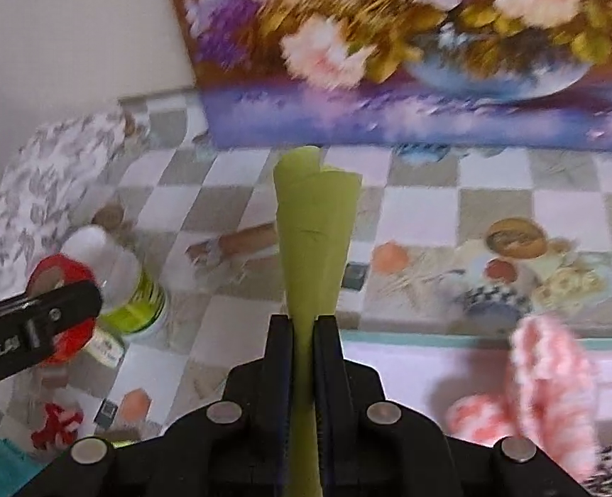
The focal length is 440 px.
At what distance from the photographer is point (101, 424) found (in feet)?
1.059

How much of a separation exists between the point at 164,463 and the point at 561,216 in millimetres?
346

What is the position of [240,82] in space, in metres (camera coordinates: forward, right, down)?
(0.415, -0.066, -0.168)

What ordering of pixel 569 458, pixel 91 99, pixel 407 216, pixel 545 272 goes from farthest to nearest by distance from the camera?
pixel 91 99
pixel 407 216
pixel 545 272
pixel 569 458

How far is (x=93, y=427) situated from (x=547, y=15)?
51.5cm

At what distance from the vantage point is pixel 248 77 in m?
0.409

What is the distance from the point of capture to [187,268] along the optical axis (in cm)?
39.7

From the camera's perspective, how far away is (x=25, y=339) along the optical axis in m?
0.115

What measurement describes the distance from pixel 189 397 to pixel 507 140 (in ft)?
1.159

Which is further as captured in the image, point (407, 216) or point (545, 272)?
point (407, 216)

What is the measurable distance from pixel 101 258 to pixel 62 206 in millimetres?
292

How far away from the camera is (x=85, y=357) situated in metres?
0.367

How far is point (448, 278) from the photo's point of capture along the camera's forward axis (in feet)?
1.041

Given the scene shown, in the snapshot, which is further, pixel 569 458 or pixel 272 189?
pixel 272 189

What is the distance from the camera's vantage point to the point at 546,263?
0.974 feet

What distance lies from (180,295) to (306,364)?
29.7 centimetres

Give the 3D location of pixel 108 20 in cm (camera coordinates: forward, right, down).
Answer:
(49.0, -26.9, -30.5)

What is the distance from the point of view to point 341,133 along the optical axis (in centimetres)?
41.9

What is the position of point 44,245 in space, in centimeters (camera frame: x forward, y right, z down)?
(48.2, -33.0, 0.2)

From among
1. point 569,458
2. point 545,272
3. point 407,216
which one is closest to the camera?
point 569,458

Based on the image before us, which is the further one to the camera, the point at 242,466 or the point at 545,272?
the point at 545,272

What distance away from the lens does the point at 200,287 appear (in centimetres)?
38.0

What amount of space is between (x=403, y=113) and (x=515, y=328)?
0.711ft
